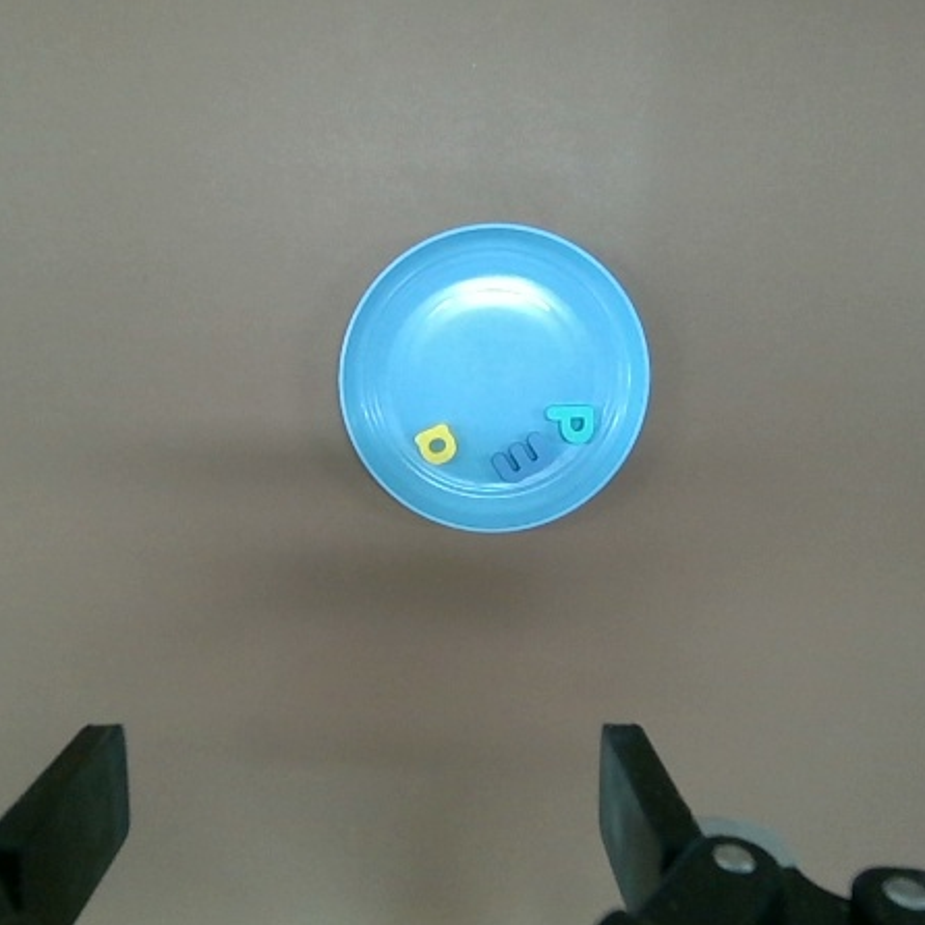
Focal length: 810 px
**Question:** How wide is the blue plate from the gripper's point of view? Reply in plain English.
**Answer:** Somewhere near 19.8 centimeters.

